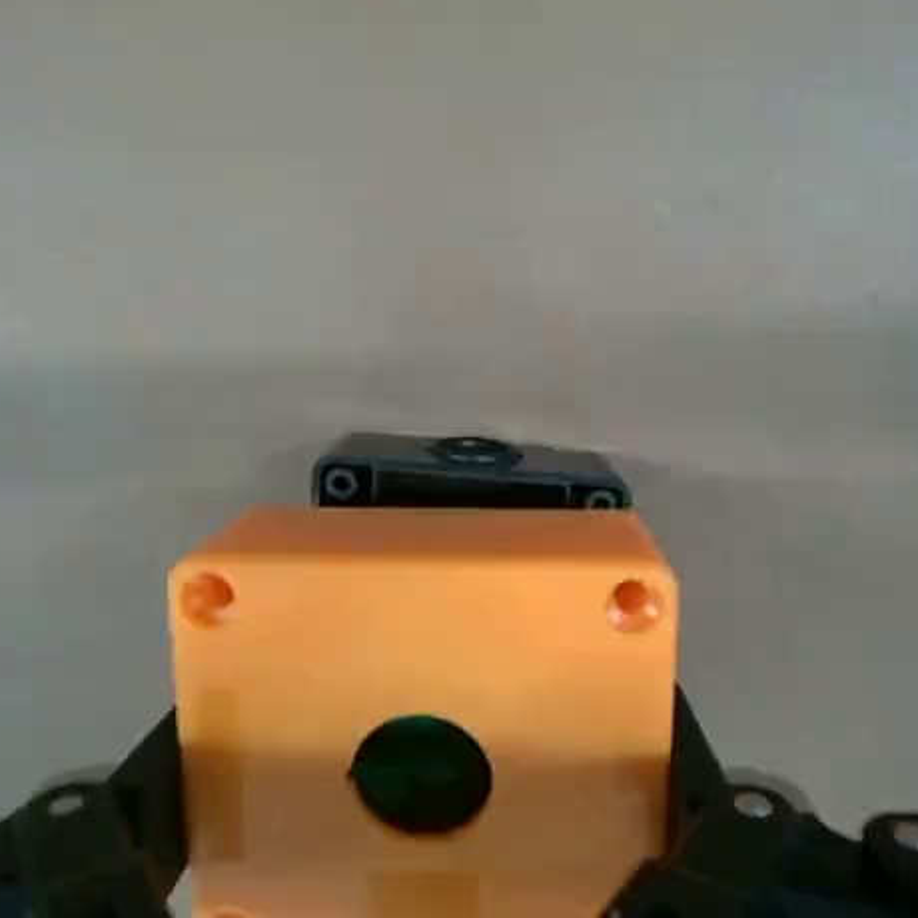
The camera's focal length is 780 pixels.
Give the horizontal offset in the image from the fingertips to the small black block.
0.5 cm to the right
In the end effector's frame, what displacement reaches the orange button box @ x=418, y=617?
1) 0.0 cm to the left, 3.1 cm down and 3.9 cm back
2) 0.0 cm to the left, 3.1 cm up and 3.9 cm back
2
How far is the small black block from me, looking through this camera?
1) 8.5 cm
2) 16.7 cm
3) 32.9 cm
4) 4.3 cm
2
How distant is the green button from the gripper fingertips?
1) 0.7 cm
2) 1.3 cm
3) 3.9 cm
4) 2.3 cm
3
